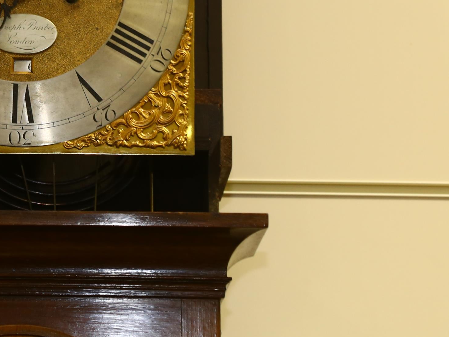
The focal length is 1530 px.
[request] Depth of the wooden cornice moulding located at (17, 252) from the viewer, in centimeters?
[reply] 134.6 centimeters
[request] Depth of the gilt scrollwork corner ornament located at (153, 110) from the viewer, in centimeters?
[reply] 138.2 centimeters
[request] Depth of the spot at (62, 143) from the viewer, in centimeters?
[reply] 137.1 centimeters
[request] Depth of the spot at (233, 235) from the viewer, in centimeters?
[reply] 133.2 centimeters
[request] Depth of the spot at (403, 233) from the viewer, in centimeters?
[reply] 161.2 centimeters
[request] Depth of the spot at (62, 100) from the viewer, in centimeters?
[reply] 138.5 centimeters
